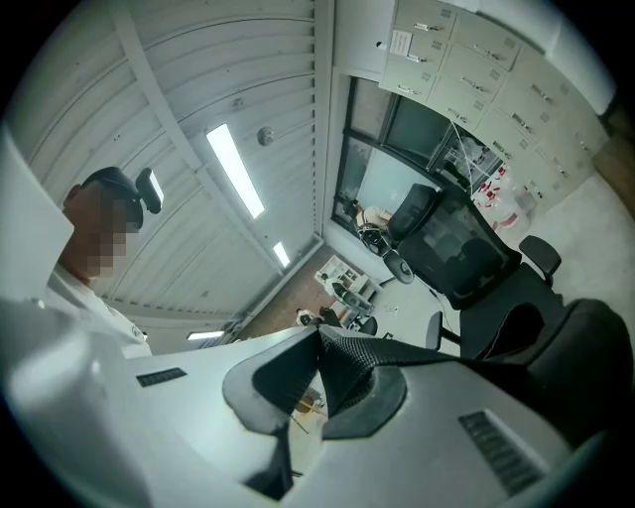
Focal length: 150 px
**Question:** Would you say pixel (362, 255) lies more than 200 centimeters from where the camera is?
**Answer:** Yep

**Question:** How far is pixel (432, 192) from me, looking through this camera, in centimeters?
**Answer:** That's 61.3 centimeters.

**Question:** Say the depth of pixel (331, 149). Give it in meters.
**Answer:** Maybe 2.313 meters.

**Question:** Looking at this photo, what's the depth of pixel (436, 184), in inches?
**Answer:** It's about 68.6 inches away.

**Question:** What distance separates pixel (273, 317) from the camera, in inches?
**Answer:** Approximately 173.5 inches.

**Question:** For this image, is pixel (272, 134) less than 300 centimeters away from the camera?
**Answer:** Yep

